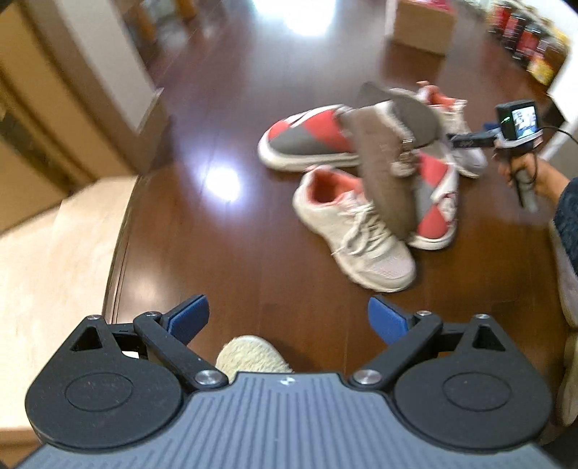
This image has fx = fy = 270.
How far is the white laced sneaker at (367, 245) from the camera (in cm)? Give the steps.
True size ≈ 23.6 cm
Endpoints: (307, 172), (403, 289)
Size in the image = √((403 − 307)² + (289 − 172)²) = 151 px
Depth = focal length × true size ÷ size in the image = 270 × 23.6 ÷ 151 = 42.2 cm
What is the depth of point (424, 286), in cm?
42.2
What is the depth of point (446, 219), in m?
0.40
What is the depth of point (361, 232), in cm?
38.7
